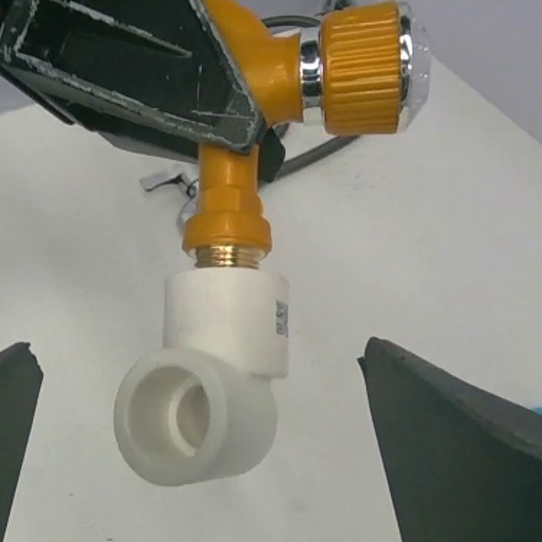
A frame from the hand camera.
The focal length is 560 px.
Query: Which would survive longer if the image were gradually cropped from the right: the white elbow fitting located at (196,415) or the silver fitting located at (312,59)?
Result: the white elbow fitting
Query: If the silver fitting located at (312,59) and the white elbow fitting located at (196,415) were swept rightward together in the camera's view, which of the white elbow fitting located at (196,415) or the silver fitting located at (312,59) would be at the back, liable to be bumped from behind?
Result: the white elbow fitting
